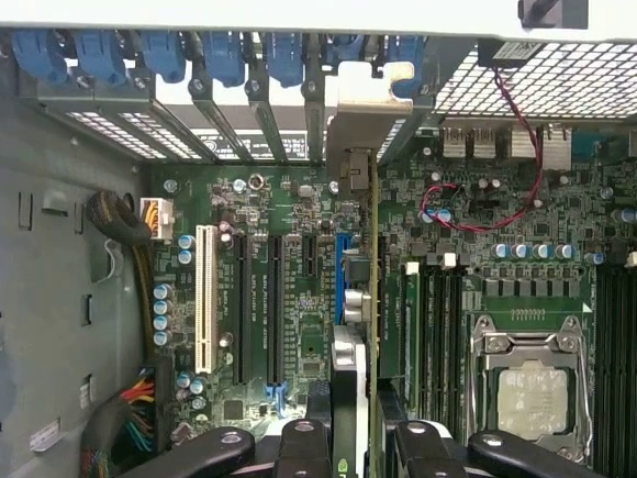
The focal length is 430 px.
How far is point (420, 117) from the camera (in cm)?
16.8
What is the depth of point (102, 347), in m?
0.217
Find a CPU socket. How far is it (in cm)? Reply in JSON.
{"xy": [528, 391], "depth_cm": 26.2}
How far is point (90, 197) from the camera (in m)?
0.203
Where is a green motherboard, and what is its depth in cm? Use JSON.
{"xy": [302, 210], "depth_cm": 26.4}
